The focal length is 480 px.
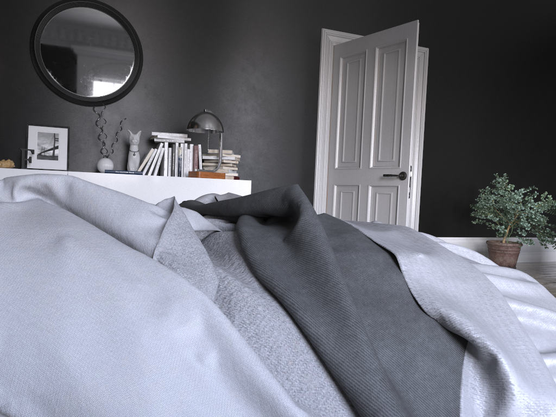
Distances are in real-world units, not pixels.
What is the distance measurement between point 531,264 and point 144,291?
6391 millimetres

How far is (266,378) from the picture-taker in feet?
2.39

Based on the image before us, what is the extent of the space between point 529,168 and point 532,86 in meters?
1.07

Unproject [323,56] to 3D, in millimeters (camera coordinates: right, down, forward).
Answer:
(484, -1702, 5076)

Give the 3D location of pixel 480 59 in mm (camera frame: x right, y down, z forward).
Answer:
(2490, -1948, 5911)

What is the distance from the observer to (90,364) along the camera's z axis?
2.31 ft

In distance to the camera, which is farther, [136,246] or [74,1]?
[74,1]

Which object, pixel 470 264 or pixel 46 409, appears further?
pixel 470 264

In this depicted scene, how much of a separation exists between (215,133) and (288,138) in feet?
2.55

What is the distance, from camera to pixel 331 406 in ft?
2.54

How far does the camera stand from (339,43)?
203 inches

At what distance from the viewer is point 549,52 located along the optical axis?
6.34 metres

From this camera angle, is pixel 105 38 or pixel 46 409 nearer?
pixel 46 409

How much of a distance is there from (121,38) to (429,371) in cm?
428

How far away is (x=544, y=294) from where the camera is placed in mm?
1169

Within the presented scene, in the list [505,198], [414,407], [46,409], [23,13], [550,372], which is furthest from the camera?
[505,198]

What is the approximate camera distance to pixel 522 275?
4.03 ft

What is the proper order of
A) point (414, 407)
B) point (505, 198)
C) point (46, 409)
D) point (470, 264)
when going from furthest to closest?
point (505, 198) → point (470, 264) → point (414, 407) → point (46, 409)

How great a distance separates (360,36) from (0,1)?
11.3ft

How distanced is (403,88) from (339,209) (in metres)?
1.38

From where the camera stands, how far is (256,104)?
16.0 feet

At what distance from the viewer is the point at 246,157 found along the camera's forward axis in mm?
4862

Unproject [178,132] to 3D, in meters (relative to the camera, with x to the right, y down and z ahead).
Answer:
(-0.94, -0.82, 4.59)
